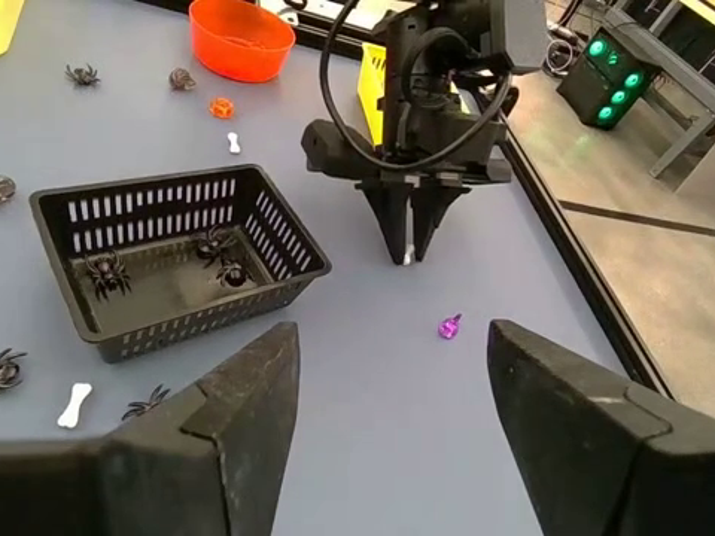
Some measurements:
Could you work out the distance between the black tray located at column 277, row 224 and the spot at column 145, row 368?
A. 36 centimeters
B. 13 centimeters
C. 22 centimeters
B
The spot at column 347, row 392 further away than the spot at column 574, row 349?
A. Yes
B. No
B
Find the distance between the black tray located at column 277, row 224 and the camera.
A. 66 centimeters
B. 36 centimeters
B
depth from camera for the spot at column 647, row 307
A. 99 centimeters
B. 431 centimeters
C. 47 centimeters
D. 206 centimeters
D
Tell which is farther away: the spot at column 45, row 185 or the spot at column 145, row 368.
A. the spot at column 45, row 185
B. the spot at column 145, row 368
A
